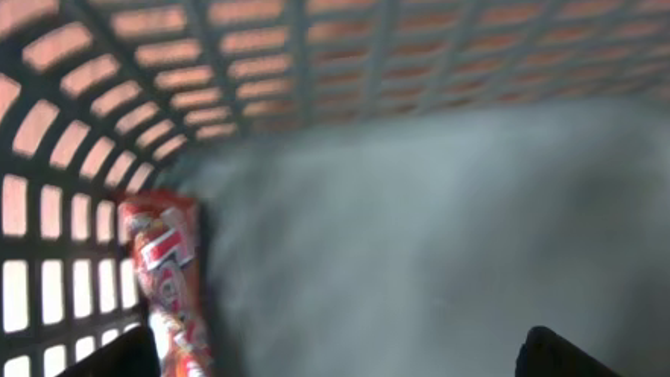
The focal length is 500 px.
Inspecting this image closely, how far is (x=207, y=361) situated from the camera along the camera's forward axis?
272 mm

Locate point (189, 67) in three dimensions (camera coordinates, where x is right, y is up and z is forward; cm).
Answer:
(-6.3, 5.2, 21.1)

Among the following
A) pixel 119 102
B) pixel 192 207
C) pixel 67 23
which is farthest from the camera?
pixel 192 207

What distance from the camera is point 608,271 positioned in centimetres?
30.7

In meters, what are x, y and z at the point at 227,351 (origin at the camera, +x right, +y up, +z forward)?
(-0.064, -0.096, 0.293)

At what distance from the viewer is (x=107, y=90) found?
20.7cm

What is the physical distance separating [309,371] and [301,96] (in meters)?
0.16

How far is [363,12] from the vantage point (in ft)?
0.61

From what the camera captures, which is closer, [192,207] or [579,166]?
[192,207]

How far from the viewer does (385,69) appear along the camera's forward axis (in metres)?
0.23

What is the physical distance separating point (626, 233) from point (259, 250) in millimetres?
231

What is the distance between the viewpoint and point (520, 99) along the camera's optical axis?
298mm

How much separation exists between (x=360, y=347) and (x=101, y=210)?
164 millimetres

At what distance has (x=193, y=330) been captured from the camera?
0.27m

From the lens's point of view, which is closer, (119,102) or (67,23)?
(67,23)

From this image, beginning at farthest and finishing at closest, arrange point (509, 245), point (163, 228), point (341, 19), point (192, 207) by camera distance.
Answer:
point (509, 245) → point (192, 207) → point (163, 228) → point (341, 19)

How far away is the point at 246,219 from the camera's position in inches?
11.92

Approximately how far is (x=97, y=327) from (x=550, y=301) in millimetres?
254

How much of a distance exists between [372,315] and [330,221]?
6.2 cm

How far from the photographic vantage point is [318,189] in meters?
0.31

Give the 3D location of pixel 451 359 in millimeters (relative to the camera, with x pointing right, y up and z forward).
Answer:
(70, -102, 295)

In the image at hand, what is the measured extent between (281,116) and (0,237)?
0.15 meters

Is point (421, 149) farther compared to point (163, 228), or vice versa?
point (421, 149)
